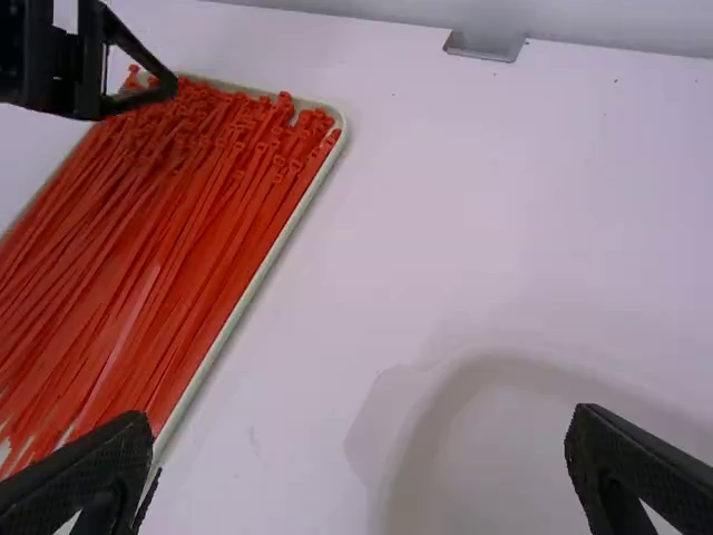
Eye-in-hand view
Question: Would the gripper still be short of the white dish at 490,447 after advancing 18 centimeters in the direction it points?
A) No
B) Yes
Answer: A

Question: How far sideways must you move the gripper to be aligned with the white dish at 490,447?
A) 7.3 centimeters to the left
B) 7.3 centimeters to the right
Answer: B

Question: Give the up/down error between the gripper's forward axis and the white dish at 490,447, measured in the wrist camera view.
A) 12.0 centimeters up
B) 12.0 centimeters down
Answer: B

